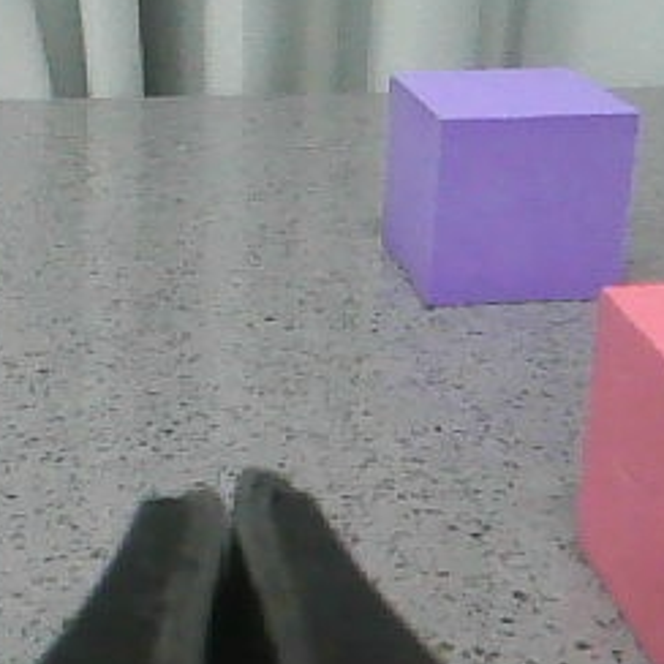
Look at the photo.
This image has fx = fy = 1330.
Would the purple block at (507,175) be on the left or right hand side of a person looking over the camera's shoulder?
right
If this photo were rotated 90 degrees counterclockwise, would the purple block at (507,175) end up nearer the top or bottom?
top
